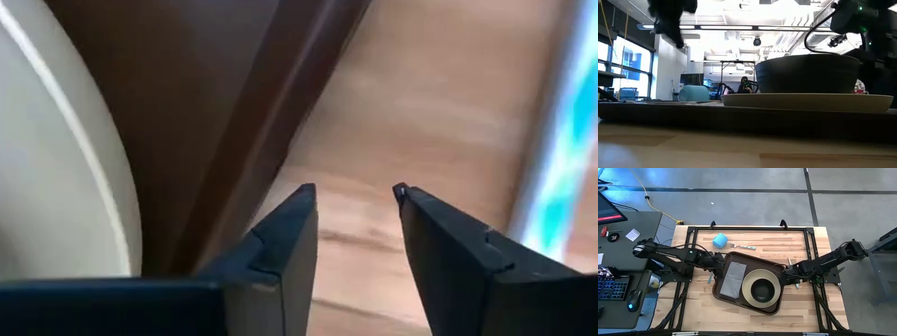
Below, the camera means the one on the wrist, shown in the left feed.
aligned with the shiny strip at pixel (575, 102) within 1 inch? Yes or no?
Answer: No.
